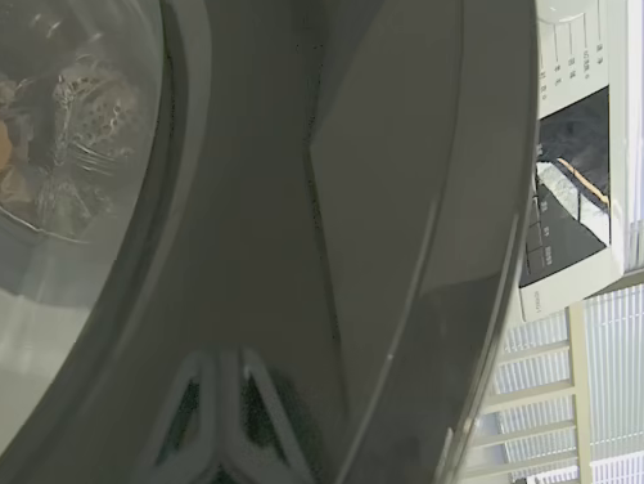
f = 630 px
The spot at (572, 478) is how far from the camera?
About 179.4cm

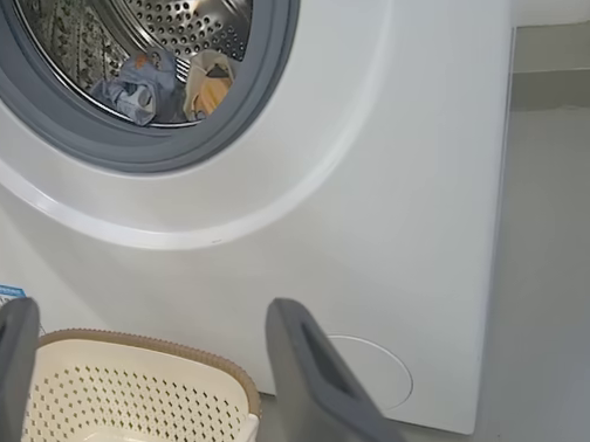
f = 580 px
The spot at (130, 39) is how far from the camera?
About 67.7cm

